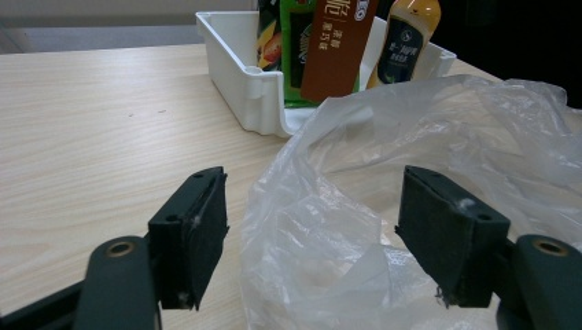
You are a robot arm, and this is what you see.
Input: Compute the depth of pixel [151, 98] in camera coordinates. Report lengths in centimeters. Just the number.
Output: 36.6
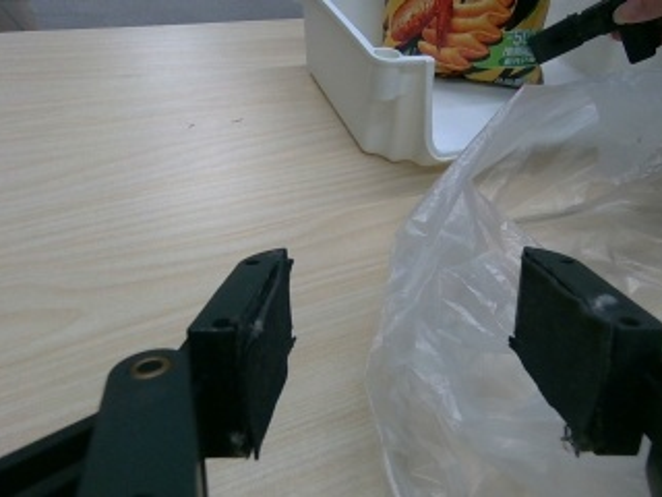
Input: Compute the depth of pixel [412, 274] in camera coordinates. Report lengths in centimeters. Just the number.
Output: 15.1
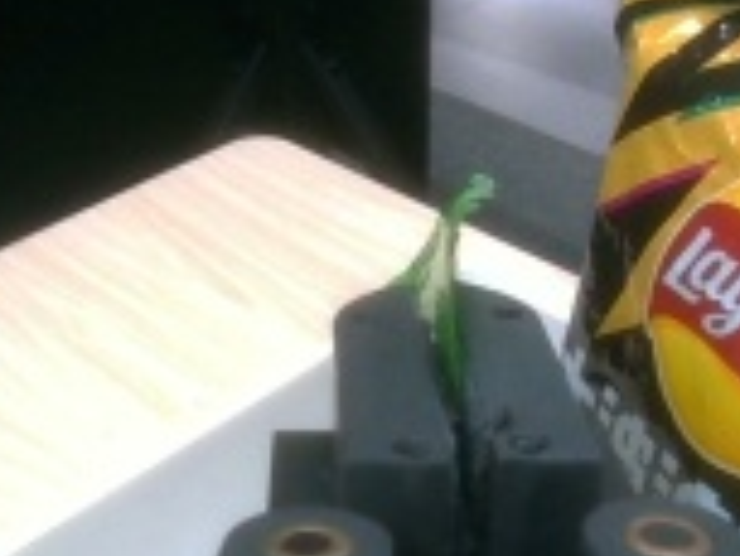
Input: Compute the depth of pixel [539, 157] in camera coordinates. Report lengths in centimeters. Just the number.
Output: 183.9
